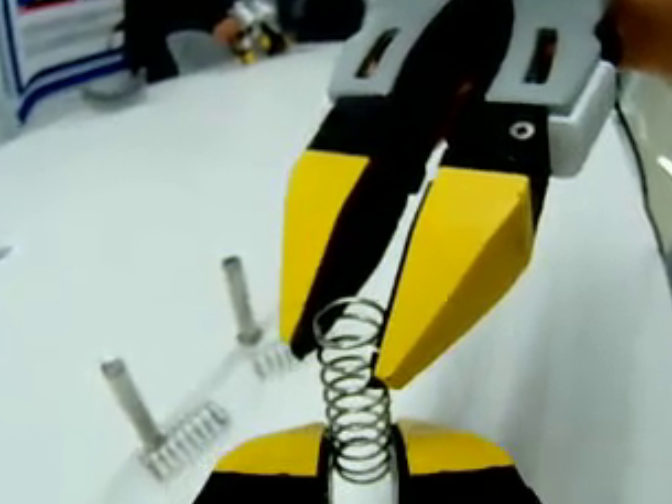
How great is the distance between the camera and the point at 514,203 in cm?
8.6

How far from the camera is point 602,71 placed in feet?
0.319

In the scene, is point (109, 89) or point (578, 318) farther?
point (109, 89)

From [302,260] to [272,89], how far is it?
3.088ft

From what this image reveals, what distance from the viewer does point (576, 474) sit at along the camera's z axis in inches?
7.07

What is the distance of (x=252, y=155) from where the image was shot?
1.923 feet

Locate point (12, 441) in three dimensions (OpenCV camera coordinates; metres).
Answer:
(-0.188, 0.116, 0.210)

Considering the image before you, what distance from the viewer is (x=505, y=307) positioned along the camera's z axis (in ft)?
0.957

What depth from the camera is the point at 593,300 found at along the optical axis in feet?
0.928

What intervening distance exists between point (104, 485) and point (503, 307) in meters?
0.258

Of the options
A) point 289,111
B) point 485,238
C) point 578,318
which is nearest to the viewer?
point 485,238

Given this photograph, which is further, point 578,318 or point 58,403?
point 578,318

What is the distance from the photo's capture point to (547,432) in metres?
0.204

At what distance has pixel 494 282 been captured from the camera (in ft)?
0.300

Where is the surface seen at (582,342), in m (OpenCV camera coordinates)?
(0.148, 0.058, 0.253)

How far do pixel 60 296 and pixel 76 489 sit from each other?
0.193 metres

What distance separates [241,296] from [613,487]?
0.222m

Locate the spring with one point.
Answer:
(347, 381)
